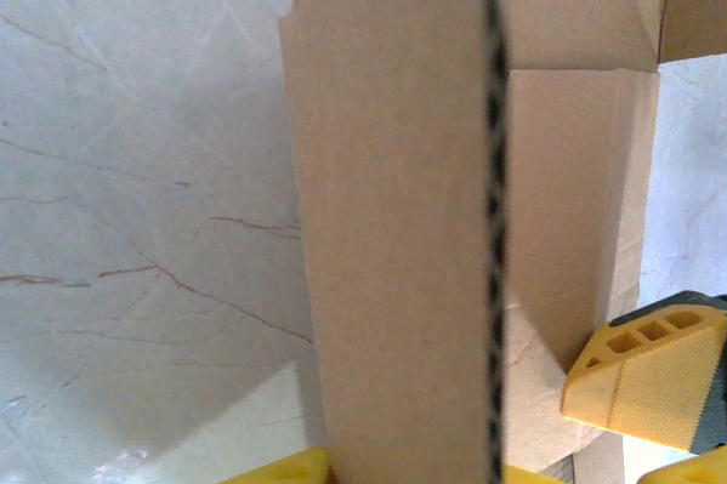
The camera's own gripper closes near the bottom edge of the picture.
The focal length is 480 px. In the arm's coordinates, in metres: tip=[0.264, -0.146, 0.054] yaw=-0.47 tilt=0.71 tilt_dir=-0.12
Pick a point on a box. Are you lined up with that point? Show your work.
Box: at (386, 75)
Going straight down, the gripper lands at: (291, 406)
Error right in the image ~ -0.022 m (measured parallel to the ground, though from here the point appears right of the landing spot)
Error up in the image ~ 0.065 m
Image right, in the arm's axes = (cos(yaw), sin(yaw)) = (cos(-0.47), sin(-0.47)) = (0.892, -0.453)
Image up, in the arm's axes = (-sin(yaw), cos(yaw)) = (0.453, 0.892)
Move = error right * image right + error up * image up = -0.022 * (0.892, -0.453) + 0.065 * (0.453, 0.892) = (0.010, 0.068) m
Target = tip + move = (0.264, -0.146) + (0.010, 0.068) = (0.274, -0.078) m
Length of the move = sqrt(0.010**2 + 0.068**2) = 0.069 m
Lined up (within 0.02 m)? 0.069 >= 0.02, so no
